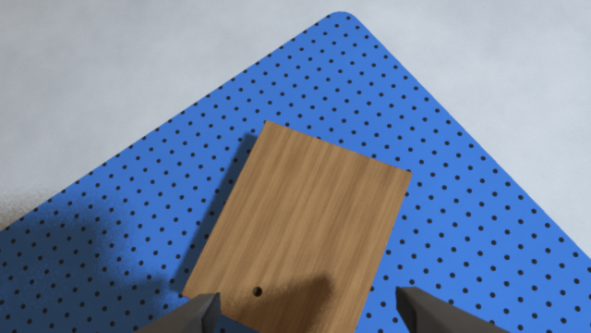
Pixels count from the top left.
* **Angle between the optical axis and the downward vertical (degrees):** 20°
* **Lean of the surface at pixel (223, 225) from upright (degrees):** 90°
